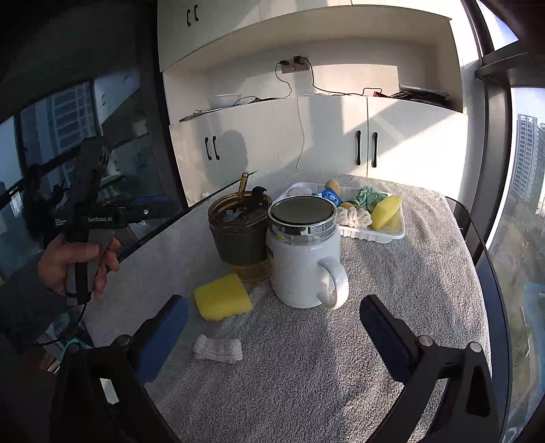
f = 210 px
Point to a sponge, then give the depth in inches. Not visible? Then just say "NOT_FOUND". column 223, row 298, 9.7 inches
At which pixel can you see the tray, and how far away, in inches? Not visible? Then just say "NOT_FOUND". column 371, row 234, 13.0 inches
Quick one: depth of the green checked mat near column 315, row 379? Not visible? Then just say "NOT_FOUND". NOT_FOUND
